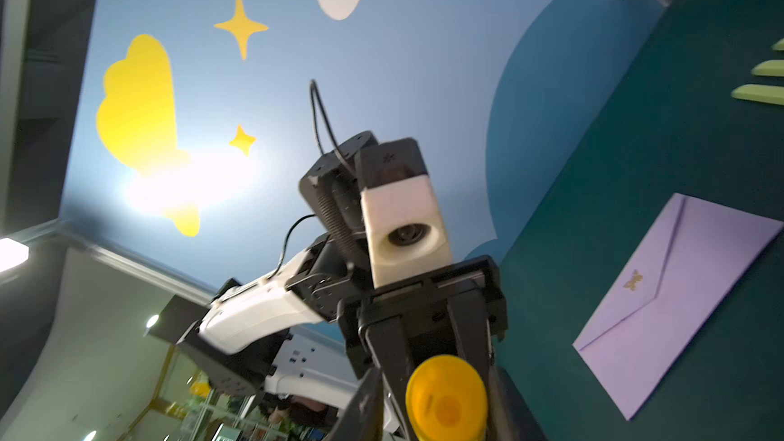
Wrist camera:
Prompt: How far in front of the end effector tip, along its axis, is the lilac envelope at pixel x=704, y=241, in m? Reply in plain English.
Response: About 0.207 metres along the axis.

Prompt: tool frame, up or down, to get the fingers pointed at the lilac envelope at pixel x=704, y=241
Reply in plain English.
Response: It's down.

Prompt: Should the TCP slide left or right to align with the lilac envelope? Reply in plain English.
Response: Easy: right.

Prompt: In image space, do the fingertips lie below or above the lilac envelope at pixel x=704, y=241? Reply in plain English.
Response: The fingertips appear below the lilac envelope at pixel x=704, y=241 in the frame.

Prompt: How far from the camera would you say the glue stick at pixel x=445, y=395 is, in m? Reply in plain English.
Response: Close to 0.091 metres.

